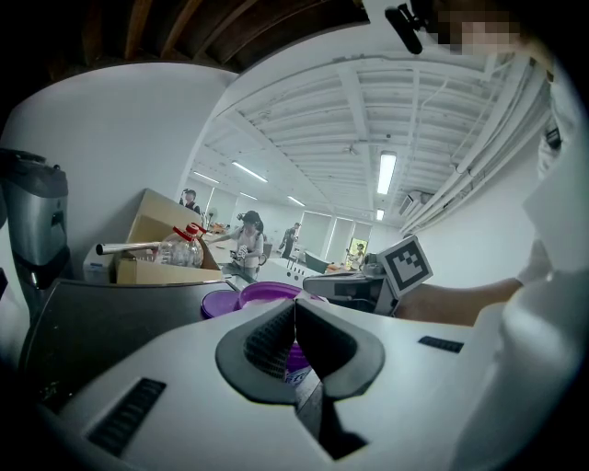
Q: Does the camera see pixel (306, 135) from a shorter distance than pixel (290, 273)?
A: yep
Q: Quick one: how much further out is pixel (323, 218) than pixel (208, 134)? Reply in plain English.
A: It's 2.22m deeper.
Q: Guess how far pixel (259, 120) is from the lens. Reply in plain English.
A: Around 1.80m.
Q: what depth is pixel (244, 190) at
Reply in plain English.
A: It's about 4.65m away.
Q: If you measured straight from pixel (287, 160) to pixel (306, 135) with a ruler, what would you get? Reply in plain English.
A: They're about 0.96m apart.
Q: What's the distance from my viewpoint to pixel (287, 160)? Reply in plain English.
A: I'd say 2.85m.
